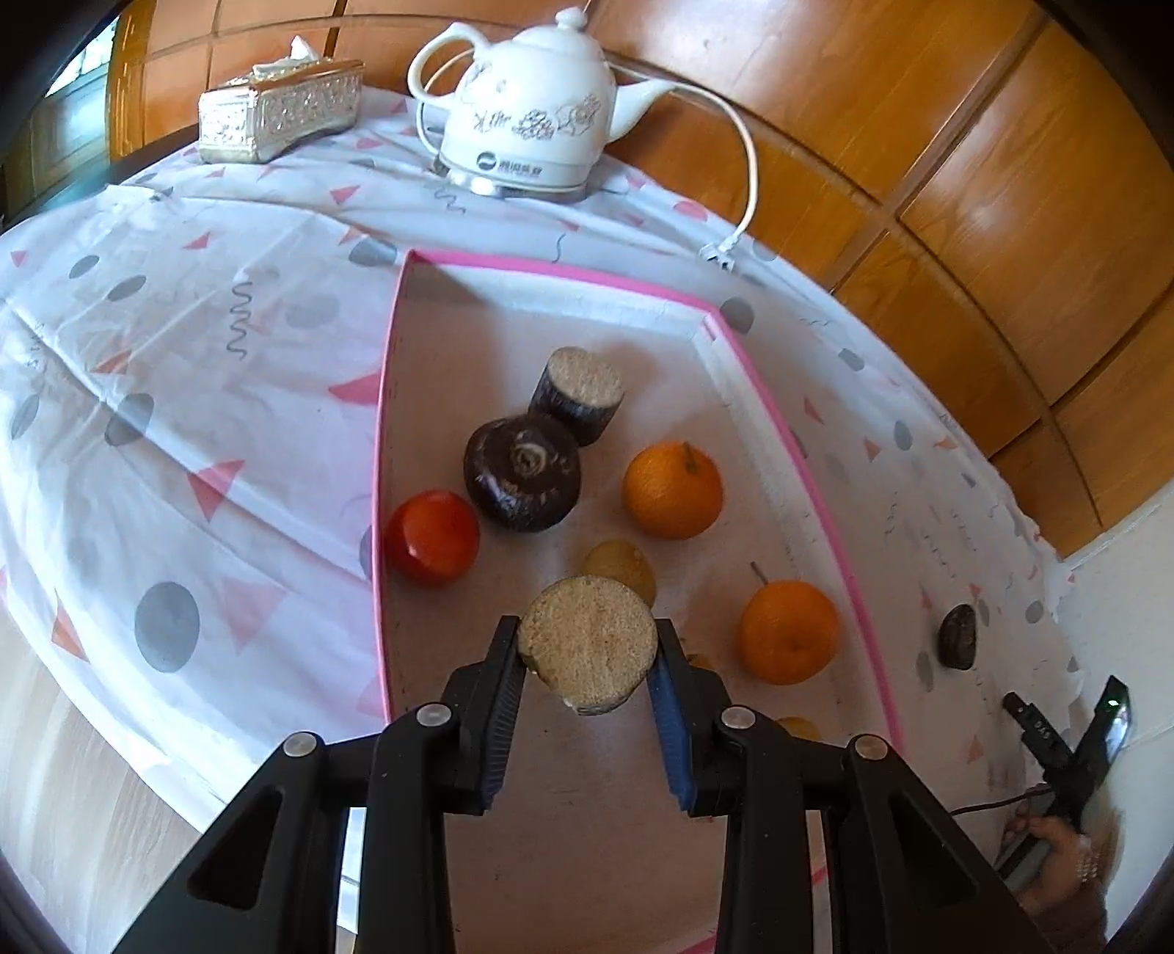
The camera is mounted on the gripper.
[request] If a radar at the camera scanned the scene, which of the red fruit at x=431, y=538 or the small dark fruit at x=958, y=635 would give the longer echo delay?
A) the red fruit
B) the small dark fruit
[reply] B) the small dark fruit
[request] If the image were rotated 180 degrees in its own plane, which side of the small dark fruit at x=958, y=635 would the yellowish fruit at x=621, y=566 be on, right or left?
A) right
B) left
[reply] A) right
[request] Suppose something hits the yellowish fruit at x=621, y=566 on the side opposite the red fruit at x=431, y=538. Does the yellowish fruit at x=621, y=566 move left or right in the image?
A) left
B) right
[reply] A) left
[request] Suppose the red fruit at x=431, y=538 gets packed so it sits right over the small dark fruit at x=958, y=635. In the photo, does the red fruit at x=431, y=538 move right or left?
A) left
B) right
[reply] B) right
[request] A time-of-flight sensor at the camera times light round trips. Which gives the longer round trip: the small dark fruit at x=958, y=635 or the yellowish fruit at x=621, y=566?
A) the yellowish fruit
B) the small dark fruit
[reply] B) the small dark fruit
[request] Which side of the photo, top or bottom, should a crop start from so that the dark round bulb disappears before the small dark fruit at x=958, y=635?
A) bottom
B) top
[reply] B) top
